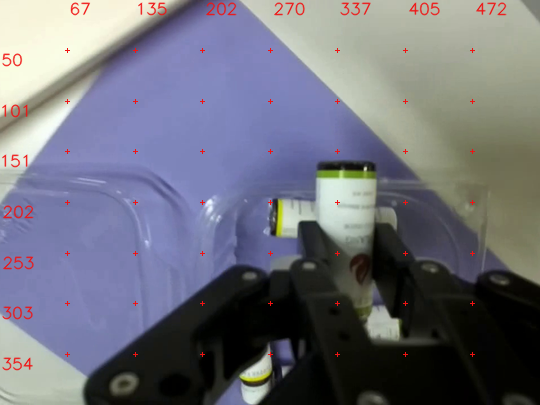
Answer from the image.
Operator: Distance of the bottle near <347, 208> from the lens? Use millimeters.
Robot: ~158 mm.
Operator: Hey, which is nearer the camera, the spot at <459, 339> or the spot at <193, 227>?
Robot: The spot at <459, 339>.
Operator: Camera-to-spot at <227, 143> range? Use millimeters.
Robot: ~262 mm.
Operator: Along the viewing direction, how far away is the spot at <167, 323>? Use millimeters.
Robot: ~99 mm.
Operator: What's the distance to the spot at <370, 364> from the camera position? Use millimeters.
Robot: ~78 mm.
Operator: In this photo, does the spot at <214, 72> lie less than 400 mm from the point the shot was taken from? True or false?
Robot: True.
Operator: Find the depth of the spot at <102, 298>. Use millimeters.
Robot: ~281 mm.
